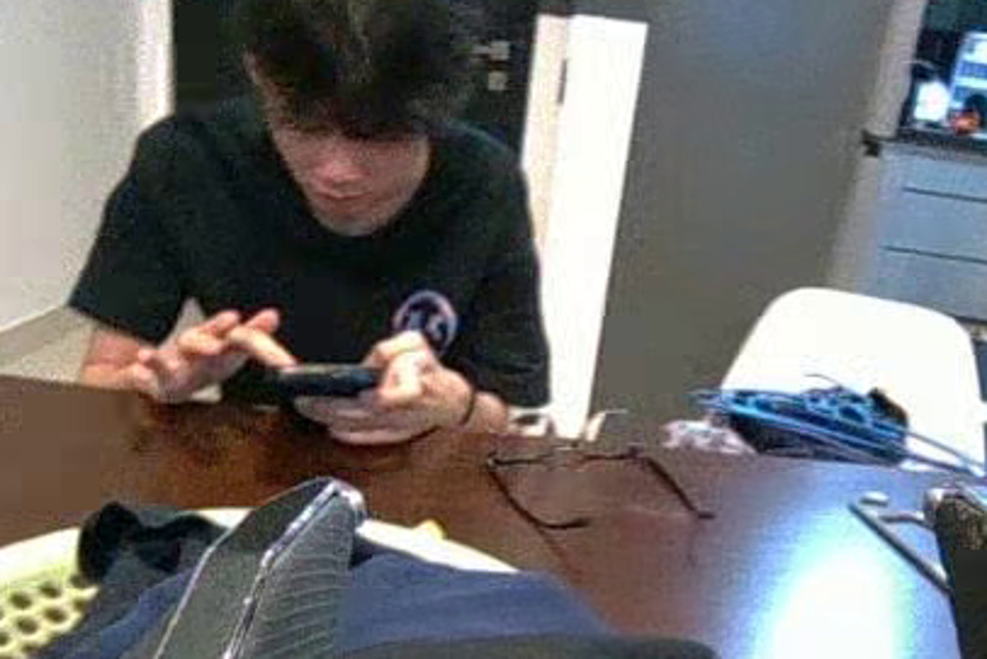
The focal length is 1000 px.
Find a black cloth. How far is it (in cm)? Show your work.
Location: (207, 222)
Endpoints: (110, 199), (539, 273)
Apparent span = √((539 - 110)² + (273 - 199)²) = 435 px
Physical span ≈ 39.6 cm
Distance from the camera = focal length × physical span / apparent span = 1000 × 39.6 / 435 = 91.0 cm
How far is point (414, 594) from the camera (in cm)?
30.9
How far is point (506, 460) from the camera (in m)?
0.739
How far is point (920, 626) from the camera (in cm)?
59.2
